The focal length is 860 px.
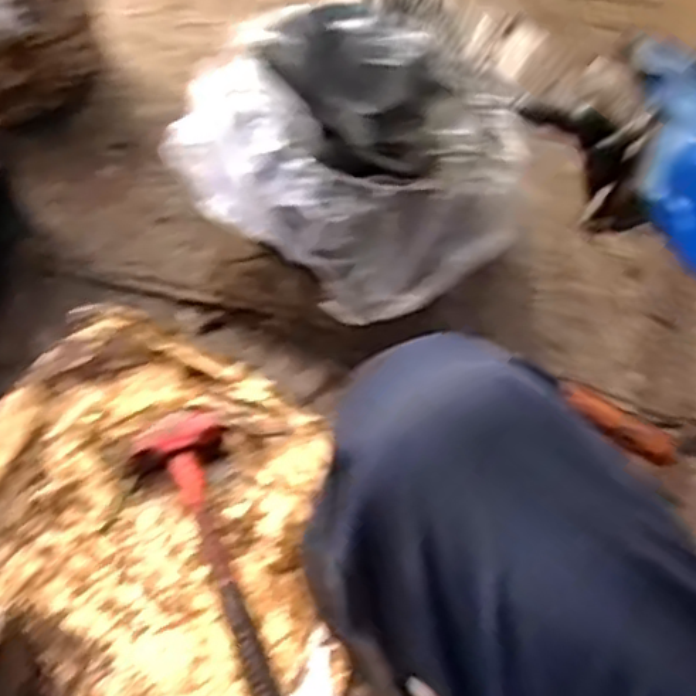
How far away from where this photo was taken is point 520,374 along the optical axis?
0.43 m

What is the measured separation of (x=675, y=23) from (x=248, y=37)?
2.135ft

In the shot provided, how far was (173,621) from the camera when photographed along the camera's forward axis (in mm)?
794

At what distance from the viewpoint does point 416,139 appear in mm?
1045

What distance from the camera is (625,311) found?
1.01m

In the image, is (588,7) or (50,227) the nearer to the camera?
(50,227)

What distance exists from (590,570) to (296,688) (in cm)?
47.2

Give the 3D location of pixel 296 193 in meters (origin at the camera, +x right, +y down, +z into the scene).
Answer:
(-0.053, -0.151, 0.844)

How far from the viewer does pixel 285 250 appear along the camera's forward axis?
0.91m

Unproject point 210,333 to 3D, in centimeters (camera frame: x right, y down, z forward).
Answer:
(-15.7, -1.6, 95.0)

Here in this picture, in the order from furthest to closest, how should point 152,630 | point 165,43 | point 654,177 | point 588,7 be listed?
point 588,7 > point 165,43 > point 152,630 > point 654,177

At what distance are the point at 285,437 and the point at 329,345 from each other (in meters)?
0.12

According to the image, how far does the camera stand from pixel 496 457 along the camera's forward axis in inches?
15.13

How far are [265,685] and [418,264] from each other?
0.44 metres

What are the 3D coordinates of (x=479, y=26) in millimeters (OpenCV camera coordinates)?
(89, -224, 621)

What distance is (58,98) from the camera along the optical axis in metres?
1.01

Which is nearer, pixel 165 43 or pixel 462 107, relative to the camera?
pixel 462 107

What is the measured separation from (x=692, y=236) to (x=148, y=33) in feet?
2.72

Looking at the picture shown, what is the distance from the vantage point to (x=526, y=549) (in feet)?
1.26

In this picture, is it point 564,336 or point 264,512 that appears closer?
point 264,512

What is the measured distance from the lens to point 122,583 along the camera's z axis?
80.1cm

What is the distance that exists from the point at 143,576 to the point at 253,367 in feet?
0.81

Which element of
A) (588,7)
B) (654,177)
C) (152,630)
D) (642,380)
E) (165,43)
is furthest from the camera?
(588,7)
